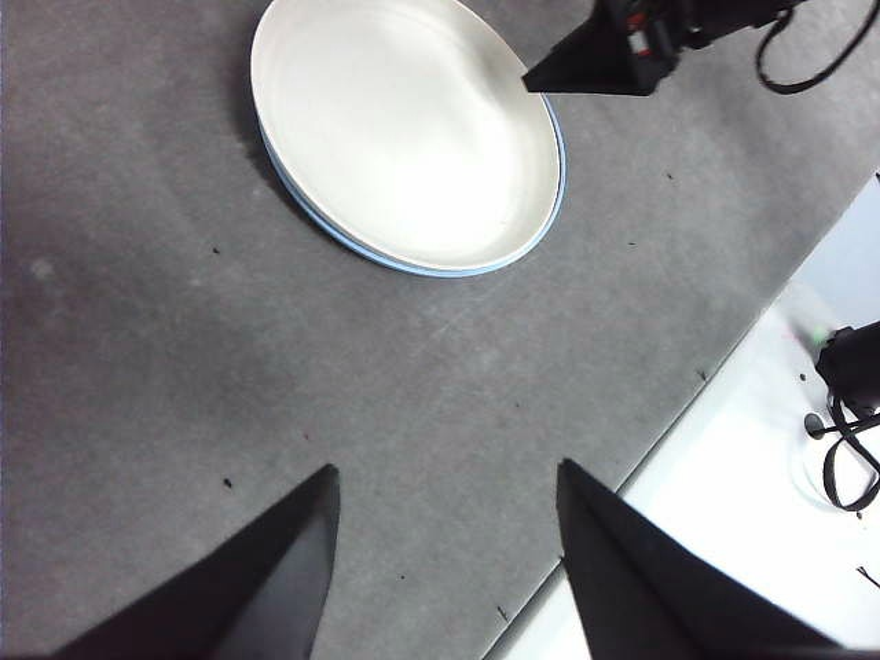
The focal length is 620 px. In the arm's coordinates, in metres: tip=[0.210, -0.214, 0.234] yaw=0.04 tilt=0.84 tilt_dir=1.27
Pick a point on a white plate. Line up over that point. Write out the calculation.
White plate: at (407, 136)
Going straight down, the gripper lands at: (305, 558)
Offset right in the picture ≈ 0.040 m
Offset up in the picture ≈ 0.257 m
Picture right, in the arm's axes = (cos(yaw), sin(yaw)) = (cos(0.04), sin(0.04)) = (0.999, 0.040)
Picture up, in the arm's axes = (-sin(yaw), cos(yaw)) = (-0.040, 0.999)
Move = offset right × picture right + offset up × picture up = 0.040 × (0.999, 0.040) + 0.257 × (-0.040, 0.999) = (0.030, 0.258) m
New position = tip + move = (0.210, -0.214) + (0.030, 0.258) = (0.240, 0.044) m
Distance to move = √(0.030² + 0.258²) = 0.260 m
Lined up to begin with (within 0.02 m)? 0.260 ≥ 0.02, so no
